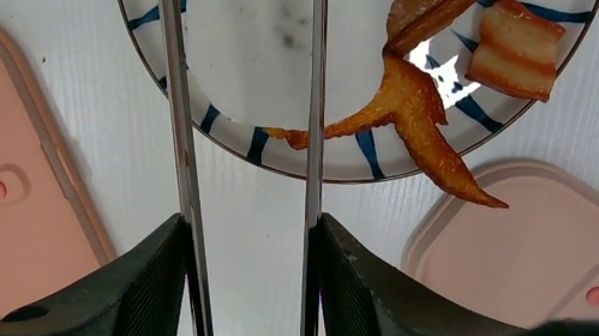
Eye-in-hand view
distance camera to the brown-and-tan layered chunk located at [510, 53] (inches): 7.5
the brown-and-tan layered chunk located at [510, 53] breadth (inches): 1.2
